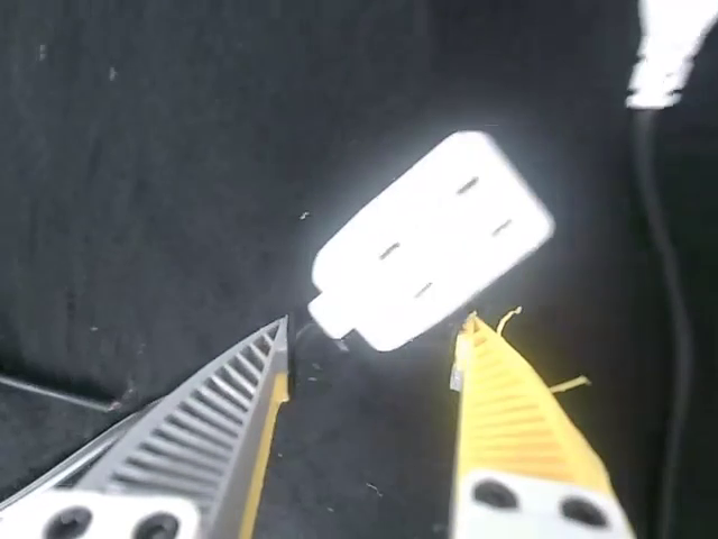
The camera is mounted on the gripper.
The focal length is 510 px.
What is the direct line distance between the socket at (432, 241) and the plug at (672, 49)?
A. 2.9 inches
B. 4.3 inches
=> A.
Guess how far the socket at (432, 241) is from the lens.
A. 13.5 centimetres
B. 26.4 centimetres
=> A.
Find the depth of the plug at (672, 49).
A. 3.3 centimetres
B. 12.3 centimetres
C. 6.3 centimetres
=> B.
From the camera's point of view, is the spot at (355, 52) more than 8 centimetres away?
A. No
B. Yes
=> B.
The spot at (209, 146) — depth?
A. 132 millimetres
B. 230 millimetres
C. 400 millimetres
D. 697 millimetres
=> A.
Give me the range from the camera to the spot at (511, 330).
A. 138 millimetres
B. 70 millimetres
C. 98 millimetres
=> A.
